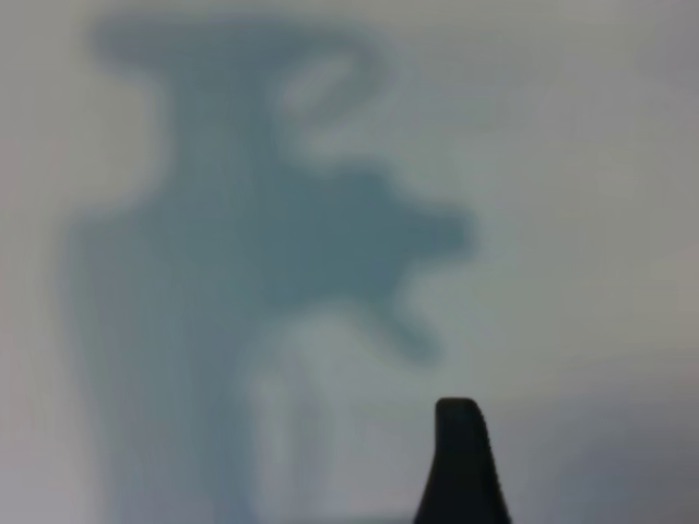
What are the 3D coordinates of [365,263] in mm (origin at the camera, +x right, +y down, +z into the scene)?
(4, 7, 251)

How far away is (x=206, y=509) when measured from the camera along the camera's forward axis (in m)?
0.24

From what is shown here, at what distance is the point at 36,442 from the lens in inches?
9.54

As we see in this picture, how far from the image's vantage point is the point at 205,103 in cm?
25.6

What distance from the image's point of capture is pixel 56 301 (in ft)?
0.82

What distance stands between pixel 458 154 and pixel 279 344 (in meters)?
0.12

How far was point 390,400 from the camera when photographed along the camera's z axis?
0.25m

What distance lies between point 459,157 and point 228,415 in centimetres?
15.4

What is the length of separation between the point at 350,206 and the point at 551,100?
107 mm

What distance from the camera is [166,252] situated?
0.821ft

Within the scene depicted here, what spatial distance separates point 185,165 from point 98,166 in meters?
0.04

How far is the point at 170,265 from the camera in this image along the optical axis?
25.0 centimetres

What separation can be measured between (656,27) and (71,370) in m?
0.31

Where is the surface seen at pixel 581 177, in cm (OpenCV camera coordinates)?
(10.4, -3.2, 26.1)

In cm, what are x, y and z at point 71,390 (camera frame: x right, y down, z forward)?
(-12.3, 6.2, 24.5)

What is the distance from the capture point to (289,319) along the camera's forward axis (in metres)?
0.25

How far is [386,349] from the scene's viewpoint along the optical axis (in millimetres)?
248

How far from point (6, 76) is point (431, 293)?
0.713ft
